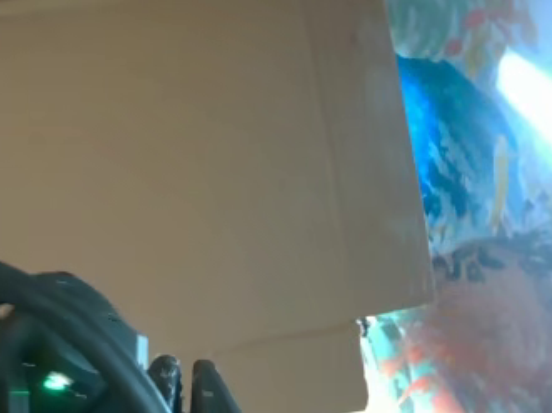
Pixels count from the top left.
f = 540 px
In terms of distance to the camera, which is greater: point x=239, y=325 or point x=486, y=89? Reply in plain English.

It's point x=486, y=89.

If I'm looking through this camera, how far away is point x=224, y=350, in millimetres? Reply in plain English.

It's about 901 mm away.

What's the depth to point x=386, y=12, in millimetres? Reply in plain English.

I'd estimate 951 mm.

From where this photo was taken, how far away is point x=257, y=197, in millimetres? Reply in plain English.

Somewhere near 913 mm.

